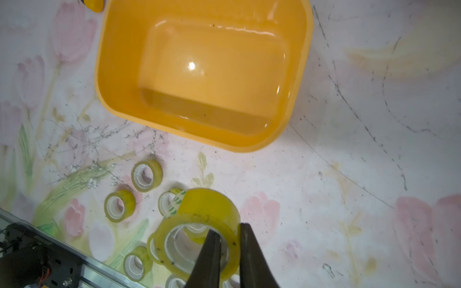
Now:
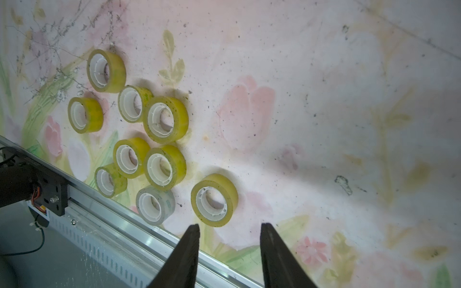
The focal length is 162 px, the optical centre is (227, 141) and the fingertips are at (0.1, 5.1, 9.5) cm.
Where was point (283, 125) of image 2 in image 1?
[286, 226]
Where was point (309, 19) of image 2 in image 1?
[299, 164]
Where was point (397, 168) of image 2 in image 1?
[358, 260]
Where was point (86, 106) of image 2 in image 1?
[125, 200]
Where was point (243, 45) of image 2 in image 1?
[257, 171]
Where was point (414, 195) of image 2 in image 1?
[370, 278]
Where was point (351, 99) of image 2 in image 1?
[327, 214]
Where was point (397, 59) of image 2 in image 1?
[350, 195]
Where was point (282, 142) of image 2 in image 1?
[286, 238]
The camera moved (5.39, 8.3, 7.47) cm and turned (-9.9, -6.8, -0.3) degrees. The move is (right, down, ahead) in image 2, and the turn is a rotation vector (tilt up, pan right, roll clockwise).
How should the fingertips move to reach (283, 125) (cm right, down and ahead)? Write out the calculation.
Match in image 1: (286, 226)
Lens distortion: small, but non-square pixels can throw off triangulation
Estimated depth ≈ 14.6 cm
Right of the camera = (x - centre x) * depth / focal length = (283 - 227) * 14.6 / 162 = 5.0 cm
Down from the camera = (y - centre y) * depth / focal length = (125 - 141) * 14.6 / 162 = -1.4 cm
Offset = (right, down, depth) - fingertips = (5.0, -1.4, 14.6) - (0.1, 5.1, 9.5) = (4.9, -6.5, 5.1) cm
Would closing now pinch that exact spot? no
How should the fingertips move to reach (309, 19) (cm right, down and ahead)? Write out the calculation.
Match in image 1: (299, 164)
Lens distortion: small, but non-square pixels can throw off triangulation
Estimated depth ≈ 12.7 cm
Right of the camera ≈ 6.4 cm
Down from the camera ≈ -9.0 cm
Offset = (right, down, depth) - fingertips = (6.4, -9.0, 12.7) - (0.1, 5.1, 9.5) = (6.3, -14.1, 3.2) cm
Would closing now pinch that exact spot? no
